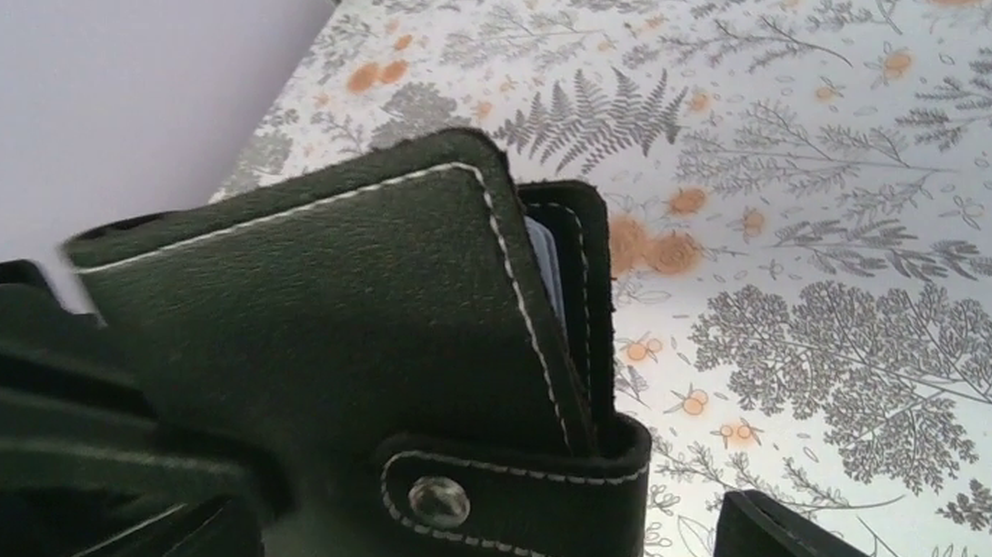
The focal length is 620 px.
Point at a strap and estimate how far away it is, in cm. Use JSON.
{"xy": [553, 509], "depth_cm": 8.9}
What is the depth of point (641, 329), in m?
0.381
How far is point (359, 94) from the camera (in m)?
0.632
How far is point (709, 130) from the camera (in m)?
0.418
